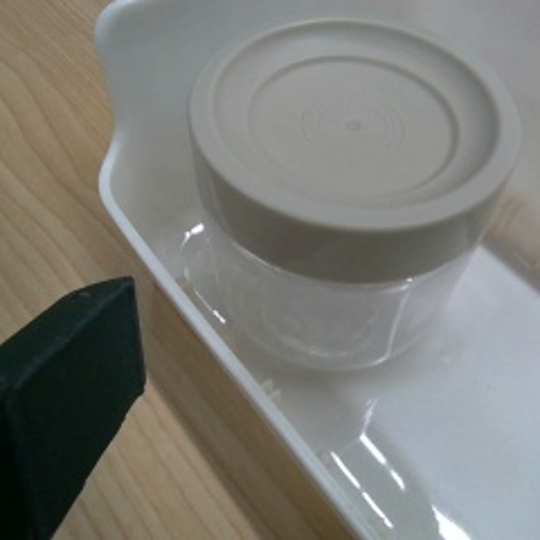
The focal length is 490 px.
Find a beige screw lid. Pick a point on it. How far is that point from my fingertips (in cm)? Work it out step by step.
Where the fingertips would meet: pixel (357, 298), depth ~ 11.2 cm
Beige screw lid: pixel (354, 127), depth ~ 12.1 cm
Ahead = object depth - fingertip depth = 12.1 - 11.2 = 0.9 cm
Right of the fingertips ~ 0.0 cm
Down from the fingertips ~ -4.2 cm
Straight-line distance = sqrt(ahead**2 + right**2 + down**2) = sqrt(0.9**2 + 0.0**2 + (-4.2)**2) = 4.3 cm
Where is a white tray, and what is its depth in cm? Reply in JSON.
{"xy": [453, 444], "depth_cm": 16.1}
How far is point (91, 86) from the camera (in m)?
0.255
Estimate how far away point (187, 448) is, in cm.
15.7
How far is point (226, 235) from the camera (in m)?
0.114
